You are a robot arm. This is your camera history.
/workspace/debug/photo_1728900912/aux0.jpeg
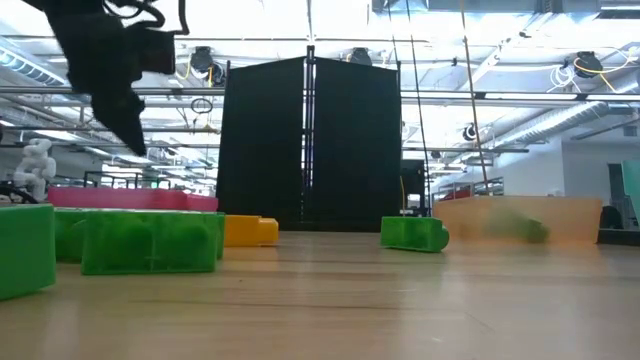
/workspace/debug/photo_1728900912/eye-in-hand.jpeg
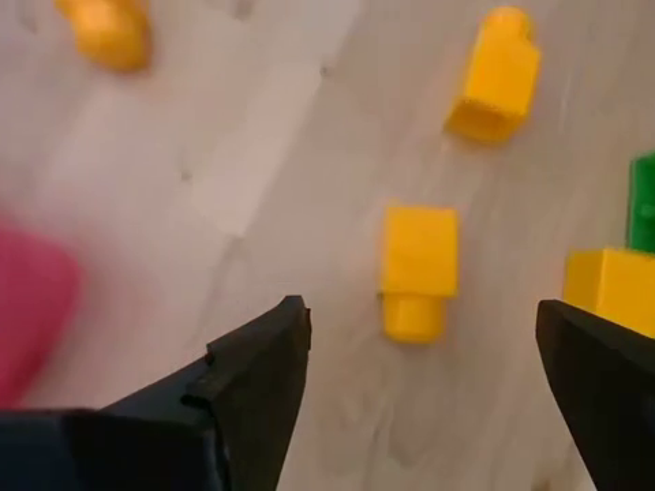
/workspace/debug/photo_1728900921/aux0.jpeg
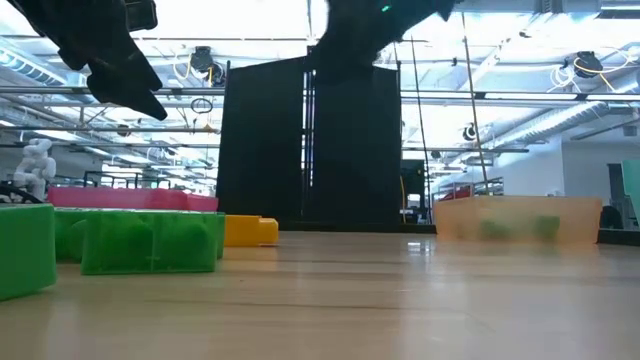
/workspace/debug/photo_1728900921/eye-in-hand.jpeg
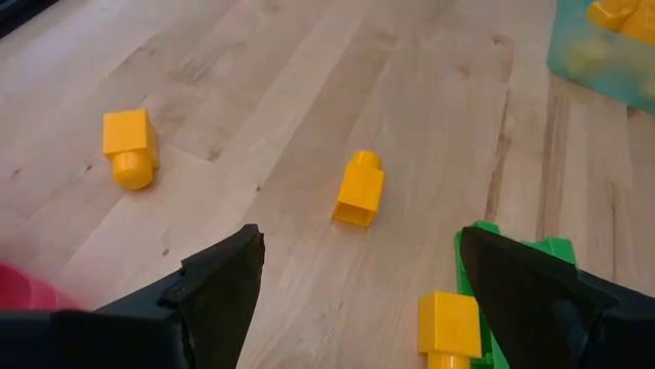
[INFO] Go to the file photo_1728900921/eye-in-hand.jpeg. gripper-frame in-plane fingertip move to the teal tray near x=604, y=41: Right: 30 cm; up: 8 cm.
